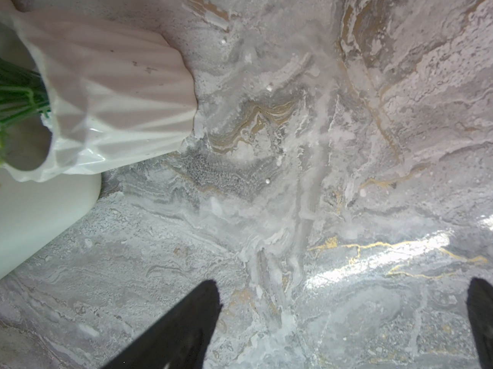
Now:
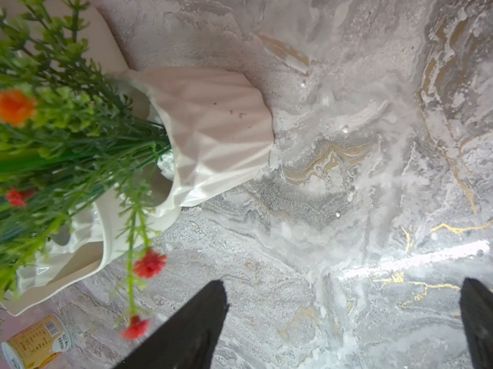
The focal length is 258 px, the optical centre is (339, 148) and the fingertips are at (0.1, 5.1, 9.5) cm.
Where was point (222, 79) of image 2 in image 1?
[128, 31]
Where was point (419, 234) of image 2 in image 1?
[348, 193]
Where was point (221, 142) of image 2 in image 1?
[119, 94]
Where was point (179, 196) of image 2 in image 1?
[64, 153]
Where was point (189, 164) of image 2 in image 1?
[74, 113]
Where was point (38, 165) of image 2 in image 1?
out of view
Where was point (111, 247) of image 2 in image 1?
out of view
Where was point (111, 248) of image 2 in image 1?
out of view
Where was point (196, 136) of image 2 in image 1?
[83, 82]
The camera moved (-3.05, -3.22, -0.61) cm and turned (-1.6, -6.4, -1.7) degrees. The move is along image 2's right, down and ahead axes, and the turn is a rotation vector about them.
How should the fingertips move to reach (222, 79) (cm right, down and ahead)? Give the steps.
In image 1: (128, 31)
Lens distortion: small
With the camera's turn undone = (128, 31) rotated by (1.6, 6.4, 1.7) degrees = (173, 26)
Disparity in y = 26 − 79 = -53 px
Pixels from centre = 26 − 148 = -122 px
Depth = (focal length × move down − pixels from centre × move ahead) / disparity = (258 × (-3.22) − (-122) × (-0.61)) / (-53) = (-830.76 − 74.42) / (-53) = -905.18 / (-53) = 17.1 cm
Right of the camera ≈ -7.7 cm
Down from the camera ≈ -4.3 cm
Offset = (right, down, depth) − fingertips = (-7.7, -4.3, 17.1) − (0.1, 5.1, 9.5) = (-7.8, -9.4, 7.6) cm
Between the fingers? no
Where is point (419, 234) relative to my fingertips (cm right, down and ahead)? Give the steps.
In image 1: (348, 193)
Lens distortion: small
With the camera's turn undone = (348, 193) rotated by (1.6, 6.4, 1.7) degrees = (376, 187)
Disparity in y = 187 − 234 = -47 px
Pixels from centre = 187 − 148 = 39 px
Depth = (focal length × move down − pixels from centre × move ahead) / disparity = (258 × (-3.22) − 39 × (-0.61)) / (-47) = (-830.76 − (-23.79)) / (-47) = -806.97 / (-47) = 17.2 cm
Right of the camera ≈ 5.3 cm
Down from the camera ≈ 5.3 cm
Offset = (right, down, depth) − fingertips = (5.3, 5.3, 17.2) − (0.1, 5.1, 9.5) = (5.2, 0.2, 7.7) cm
Between the fingers? no
